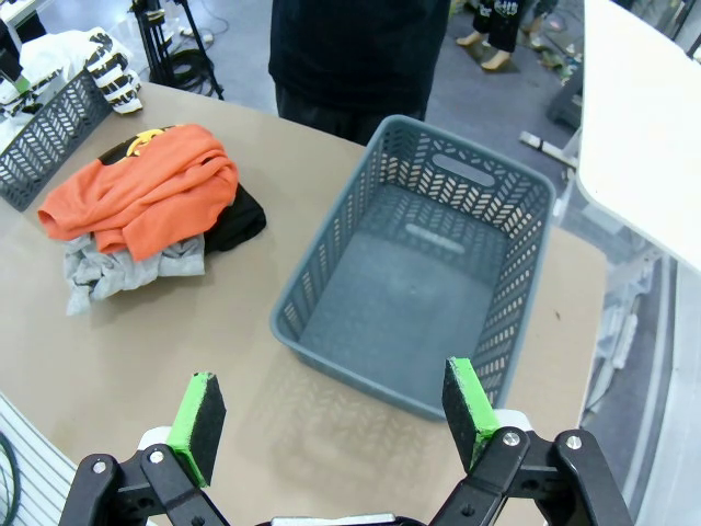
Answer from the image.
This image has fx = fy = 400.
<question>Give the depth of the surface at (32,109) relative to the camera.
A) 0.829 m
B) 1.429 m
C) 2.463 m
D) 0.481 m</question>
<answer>D</answer>
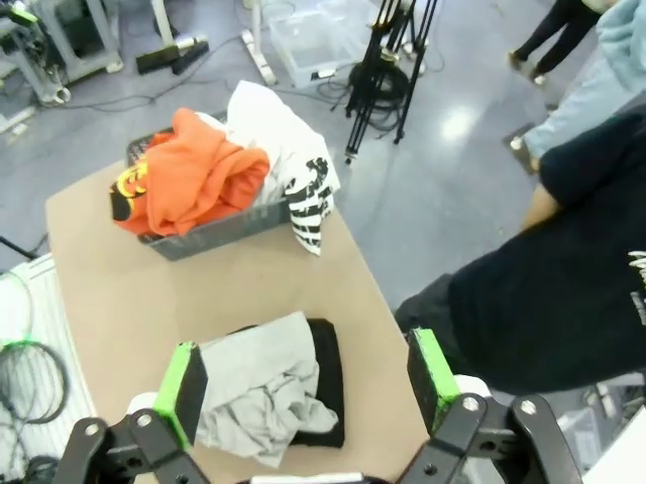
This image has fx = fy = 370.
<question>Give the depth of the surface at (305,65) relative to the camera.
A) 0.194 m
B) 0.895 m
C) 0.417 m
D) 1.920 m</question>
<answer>D</answer>
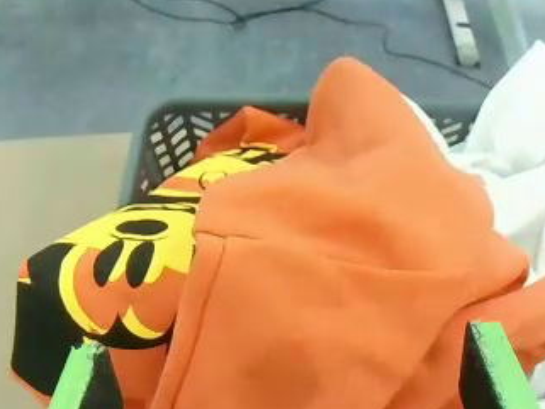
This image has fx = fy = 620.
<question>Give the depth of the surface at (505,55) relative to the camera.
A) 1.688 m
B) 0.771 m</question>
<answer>A</answer>
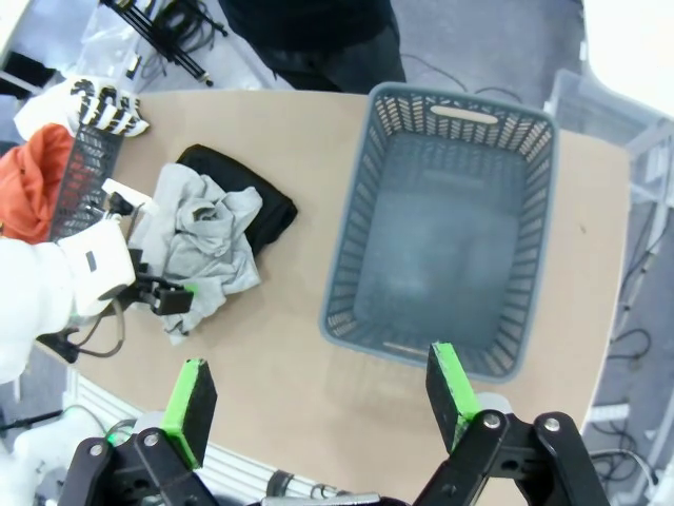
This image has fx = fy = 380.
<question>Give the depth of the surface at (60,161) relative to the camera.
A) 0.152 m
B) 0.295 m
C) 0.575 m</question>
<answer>C</answer>
